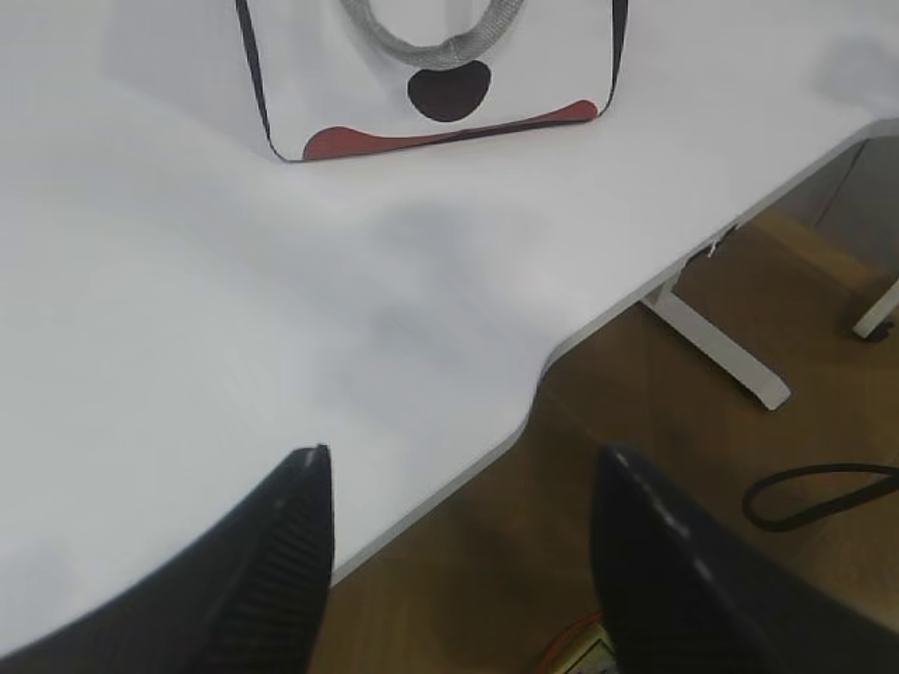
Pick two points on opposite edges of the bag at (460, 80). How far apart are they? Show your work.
Physical size: about 22.6 cm
Endpoints: (253, 80), (615, 80)
Apparent size = 615 - 253 = 362 px
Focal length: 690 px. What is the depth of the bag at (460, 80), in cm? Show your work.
Depth = focal length * physical size / apparent size = 690 * 22.6 / 362 = 43.1 cm
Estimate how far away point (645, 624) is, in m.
0.093
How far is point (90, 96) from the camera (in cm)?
48.1
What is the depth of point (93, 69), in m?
0.502
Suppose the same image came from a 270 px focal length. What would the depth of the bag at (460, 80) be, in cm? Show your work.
Depth = focal length * physical size / apparent size = 270 * 22.6 / 362 = 16.9 cm
